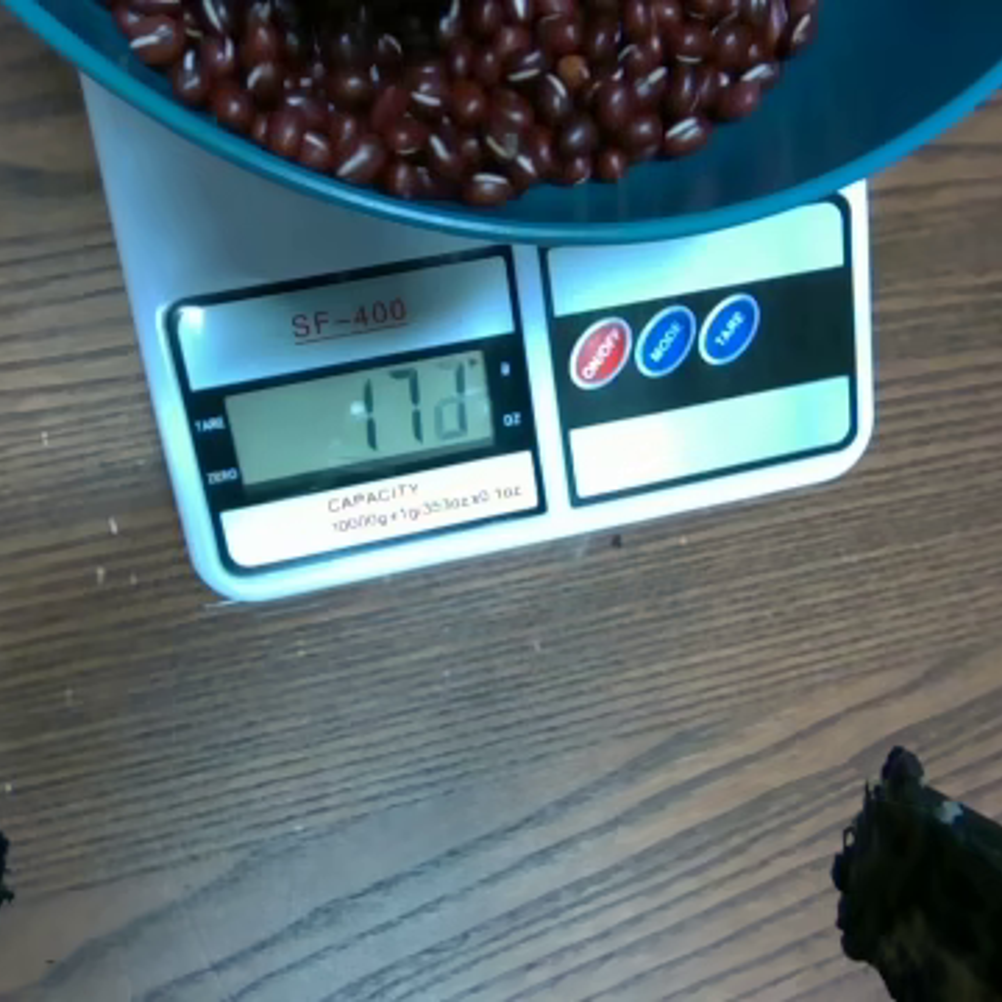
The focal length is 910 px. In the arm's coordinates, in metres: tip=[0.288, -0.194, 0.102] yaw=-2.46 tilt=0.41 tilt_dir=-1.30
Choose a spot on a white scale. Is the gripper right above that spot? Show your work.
White scale: pixel (449, 399)
Where the gripper would land: (357, 610)
Gap right in the picture: about 0.017 m
Gap up in the picture: about 0.048 m
Picture right, in the arm's axes = (cos(yaw), sin(yaw)) = (cos(-2.46), sin(-2.46)) = (-0.777, -0.630)
Picture up, in the arm's axes = (-sin(yaw), cos(yaw)) = (0.630, -0.777)
Move = gap right * picture right + gap up * picture up = 0.017 * (-0.777, -0.630) + 0.048 * (0.630, -0.777) = (0.017, -0.048) m
Goal = tip + move = (0.288, -0.194) + (0.017, -0.048) = (0.305, -0.242) m
Distance to move = sqrt(0.017^2 + (-0.048)^2) = 0.051 m
Lined up (within 0.02 m)? 0.051 >= 0.02, so no
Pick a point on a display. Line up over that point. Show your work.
Display: pixel (393, 413)
Where the gripper would land: (357, 610)
Gap right in the picture: about 0.005 m
Gap up in the picture: about 0.045 m
Picture right, in the arm's axes = (cos(yaw), sin(yaw)) = (cos(-2.46), sin(-2.46)) = (-0.777, -0.630)
Picture up, in the arm's axes = (-sin(yaw), cos(yaw)) = (0.630, -0.777)
Move = gap right * picture right + gap up * picture up = 0.005 * (-0.777, -0.630) + 0.045 * (0.630, -0.777) = (0.024, -0.038) m
Goal = tip + move = (0.288, -0.194) + (0.024, -0.038) = (0.312, -0.232) m
Distance to move = sqrt(0.024^2 + (-0.038)^2) = 0.045 m
Lined up already (within 0.02 m)? 0.045 >= 0.02, so no
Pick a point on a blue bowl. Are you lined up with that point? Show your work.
Blue bowl: pixel (900, 65)
Where the gripper would land: (357, 610)
Gap right in the picture: about 0.066 m
Gap up in the picture: about 0.091 m
Picture right, in the arm's axes = (cos(yaw), sin(yaw)) = (cos(-2.46), sin(-2.46)) = (-0.777, -0.630)
Picture up, in the arm's axes = (-sin(yaw), cos(yaw)) = (0.630, -0.777)
Move = gap right * picture right + gap up * picture up = 0.066 * (-0.777, -0.630) + 0.091 * (0.630, -0.777) = (0.006, -0.112) m
Goal = tip + move = (0.288, -0.194) + (0.006, -0.112) = (0.294, -0.306) m
Distance to move = sqrt(0.006^2 + (-0.112)^2) = 0.112 m
Lined up (within 0.02 m)? 0.112 >= 0.02, so no
